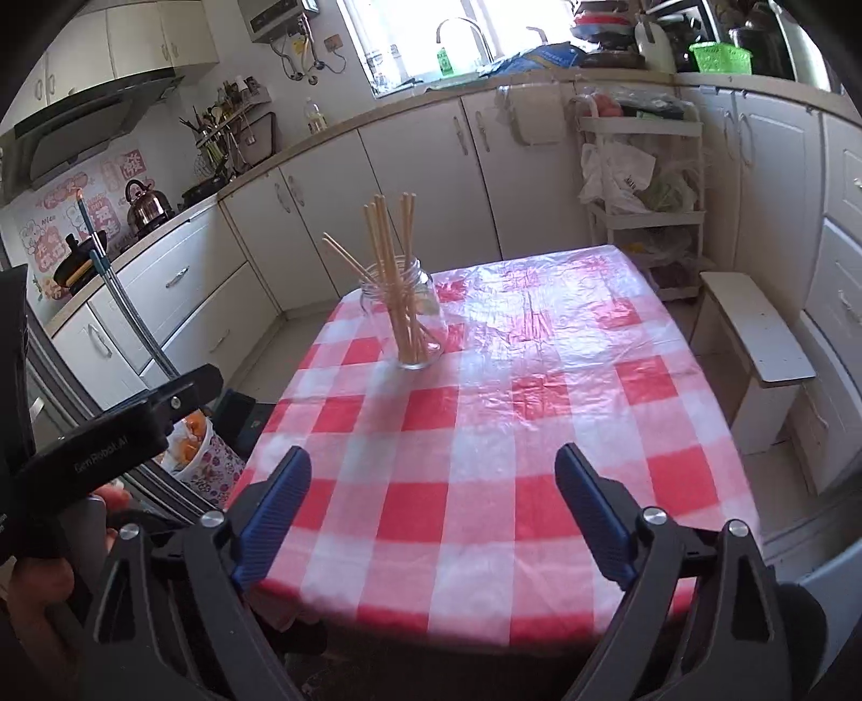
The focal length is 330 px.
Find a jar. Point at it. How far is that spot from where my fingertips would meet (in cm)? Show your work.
Where the fingertips would meet: pixel (436, 452), depth ≈ 12.9 cm
Jar: pixel (423, 332), depth ≈ 37.5 cm
Ahead = object depth − fingertip depth = 37.5 − 12.9 = 24.6 cm
Right of the fingertips ≈ -1.2 cm
Down from the fingertips ≈ -6.9 cm
Total distance = √(ahead² + right² + down²) = √(24.6² + (-1.2)² + (-6.9)²) = 25.6 cm
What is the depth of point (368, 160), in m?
0.99
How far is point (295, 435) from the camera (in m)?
0.35
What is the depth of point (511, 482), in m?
0.25
